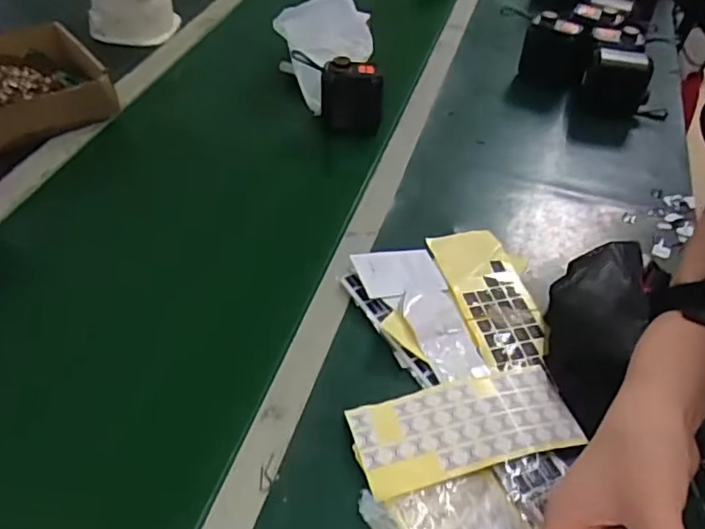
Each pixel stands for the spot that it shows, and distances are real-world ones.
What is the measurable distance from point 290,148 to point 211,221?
7.47 inches

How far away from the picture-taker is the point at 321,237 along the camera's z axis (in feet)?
3.438

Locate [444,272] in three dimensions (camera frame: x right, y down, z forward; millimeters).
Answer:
(108, 10, 698)

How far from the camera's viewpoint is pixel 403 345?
620mm

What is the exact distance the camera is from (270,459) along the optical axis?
543 mm

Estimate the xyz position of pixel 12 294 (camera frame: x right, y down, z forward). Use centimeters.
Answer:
(-51.2, 4.6, 92.5)

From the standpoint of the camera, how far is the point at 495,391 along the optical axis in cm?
58.0

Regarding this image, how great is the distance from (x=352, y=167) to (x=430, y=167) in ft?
0.500

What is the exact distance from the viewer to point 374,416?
22.02 inches

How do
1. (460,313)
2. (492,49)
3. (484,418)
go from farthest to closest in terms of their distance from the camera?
(492,49) → (460,313) → (484,418)

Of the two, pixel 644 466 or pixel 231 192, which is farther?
pixel 231 192

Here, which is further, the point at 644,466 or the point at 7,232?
the point at 7,232

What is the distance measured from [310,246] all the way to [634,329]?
0.591 metres

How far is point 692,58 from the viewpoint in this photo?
5.099 feet

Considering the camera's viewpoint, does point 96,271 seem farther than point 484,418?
Yes

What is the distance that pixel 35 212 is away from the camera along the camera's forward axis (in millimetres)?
886

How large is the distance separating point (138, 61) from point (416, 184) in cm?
59.3

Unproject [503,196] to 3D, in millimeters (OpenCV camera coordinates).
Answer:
(209, -93, 826)

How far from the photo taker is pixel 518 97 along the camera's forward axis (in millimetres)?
1007

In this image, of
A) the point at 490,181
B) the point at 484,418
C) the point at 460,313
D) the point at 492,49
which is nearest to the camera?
the point at 484,418

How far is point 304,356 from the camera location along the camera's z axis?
0.628 metres

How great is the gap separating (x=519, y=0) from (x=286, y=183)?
2.241 feet

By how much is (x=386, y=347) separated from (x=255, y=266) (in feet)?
1.635
